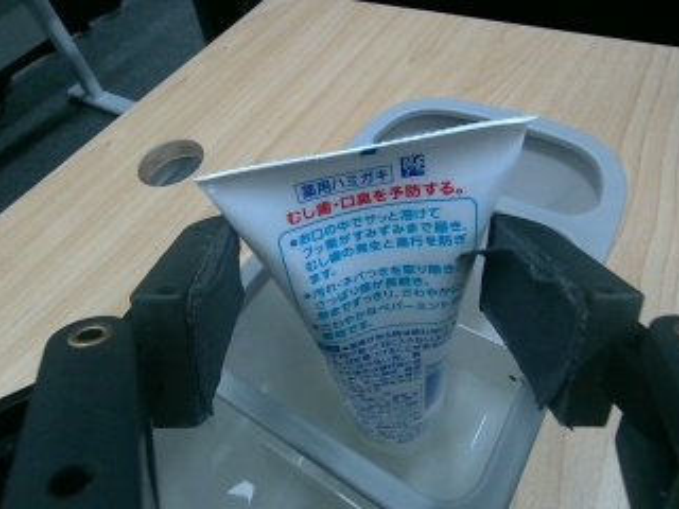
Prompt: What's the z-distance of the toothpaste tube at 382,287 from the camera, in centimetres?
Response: 9.5 centimetres

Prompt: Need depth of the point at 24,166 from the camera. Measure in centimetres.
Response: 137.4 centimetres

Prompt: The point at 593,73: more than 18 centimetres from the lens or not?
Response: yes

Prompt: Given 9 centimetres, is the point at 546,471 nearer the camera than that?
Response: no

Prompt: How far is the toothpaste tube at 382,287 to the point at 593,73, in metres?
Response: 0.323 metres

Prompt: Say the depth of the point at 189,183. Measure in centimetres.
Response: 31.4 centimetres

